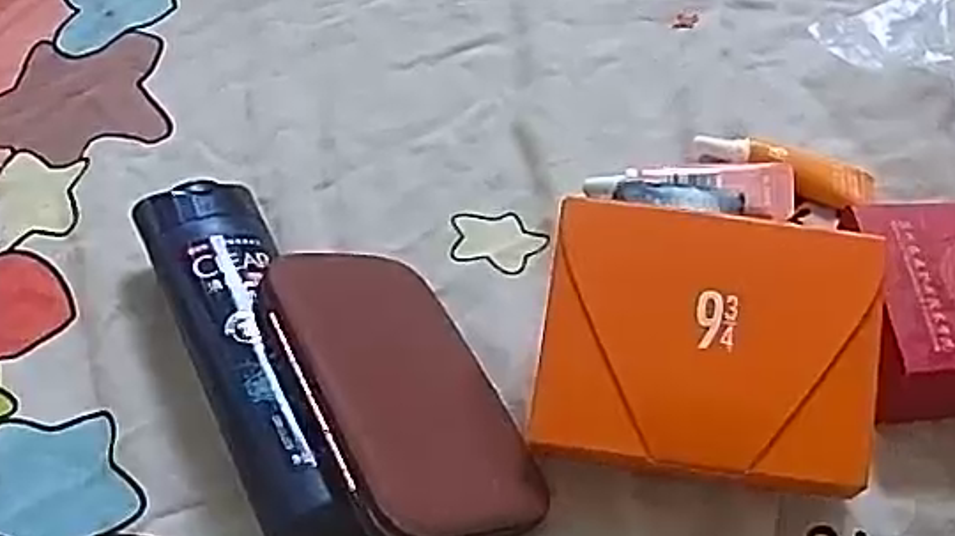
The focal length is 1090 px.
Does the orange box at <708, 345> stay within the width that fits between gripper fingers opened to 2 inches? No.
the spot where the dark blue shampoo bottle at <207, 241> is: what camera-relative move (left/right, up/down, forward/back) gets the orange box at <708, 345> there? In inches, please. left 5.9, up 1.4, forward 1.7
